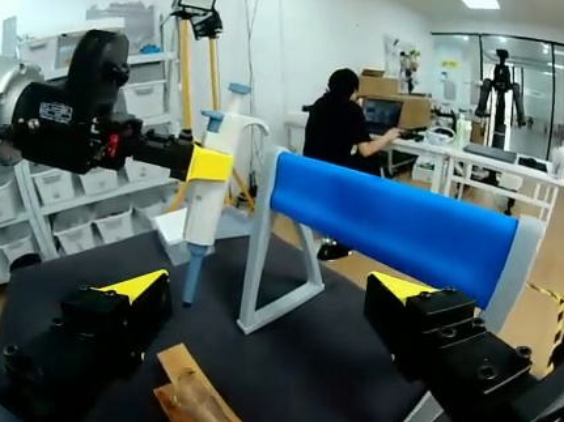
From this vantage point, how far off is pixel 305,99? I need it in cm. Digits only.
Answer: 291.9
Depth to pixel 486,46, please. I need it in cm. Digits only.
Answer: 350.0
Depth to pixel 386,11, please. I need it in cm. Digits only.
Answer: 326.8
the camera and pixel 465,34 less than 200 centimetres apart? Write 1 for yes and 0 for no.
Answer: 0
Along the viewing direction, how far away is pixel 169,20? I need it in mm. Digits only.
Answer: 1714
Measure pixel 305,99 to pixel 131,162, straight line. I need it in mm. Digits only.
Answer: 2061
